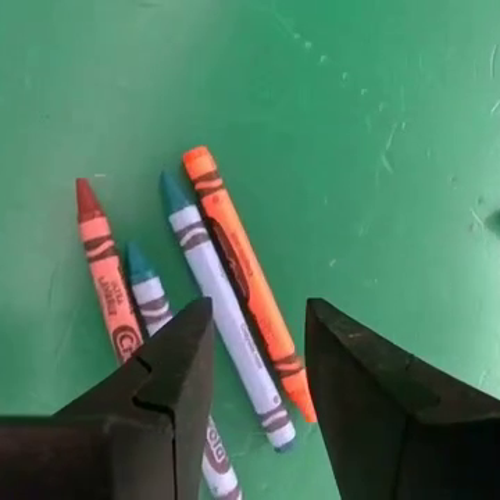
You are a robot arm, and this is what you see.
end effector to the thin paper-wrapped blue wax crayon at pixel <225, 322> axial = 22 mm
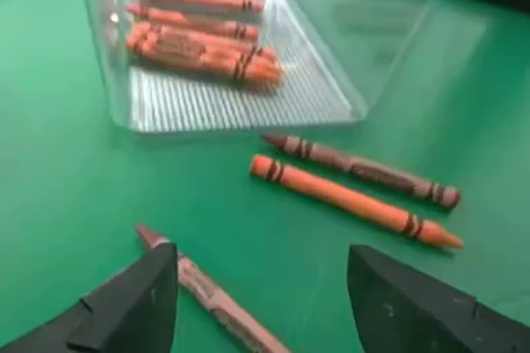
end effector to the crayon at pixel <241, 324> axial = 24 mm
